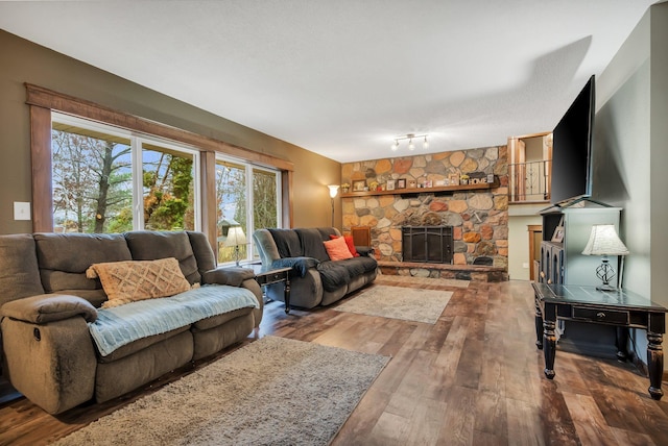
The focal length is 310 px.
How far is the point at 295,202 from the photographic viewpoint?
530 cm

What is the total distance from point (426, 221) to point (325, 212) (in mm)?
2054

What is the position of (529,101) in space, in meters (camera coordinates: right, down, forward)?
(2.26, -1.40, 3.53)

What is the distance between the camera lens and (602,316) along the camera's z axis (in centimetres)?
198

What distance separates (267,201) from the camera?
4930 millimetres

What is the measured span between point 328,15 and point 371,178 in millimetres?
4788

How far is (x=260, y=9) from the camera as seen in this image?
1947 mm

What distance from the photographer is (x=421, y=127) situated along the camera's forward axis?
14.6 ft

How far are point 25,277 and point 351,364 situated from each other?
220 centimetres

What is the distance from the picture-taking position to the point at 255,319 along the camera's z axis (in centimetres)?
280

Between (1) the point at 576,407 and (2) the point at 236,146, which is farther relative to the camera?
(2) the point at 236,146

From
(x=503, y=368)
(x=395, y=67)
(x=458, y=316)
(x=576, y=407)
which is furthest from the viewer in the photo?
(x=458, y=316)

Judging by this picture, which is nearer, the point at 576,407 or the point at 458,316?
the point at 576,407

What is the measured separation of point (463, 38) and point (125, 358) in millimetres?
3143

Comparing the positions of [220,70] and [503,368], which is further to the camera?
[220,70]

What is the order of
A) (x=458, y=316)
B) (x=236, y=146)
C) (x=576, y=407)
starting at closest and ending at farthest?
(x=576, y=407)
(x=458, y=316)
(x=236, y=146)

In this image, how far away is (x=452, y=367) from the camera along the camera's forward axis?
86.9 inches

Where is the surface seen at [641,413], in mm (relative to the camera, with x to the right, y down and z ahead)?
(1690, 1047, 1679)

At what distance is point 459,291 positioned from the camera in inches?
185

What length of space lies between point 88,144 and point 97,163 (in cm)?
17

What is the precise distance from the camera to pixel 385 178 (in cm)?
655

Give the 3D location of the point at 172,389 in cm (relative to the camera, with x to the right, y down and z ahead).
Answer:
(-102, 105, 193)

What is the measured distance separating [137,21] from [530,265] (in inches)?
256
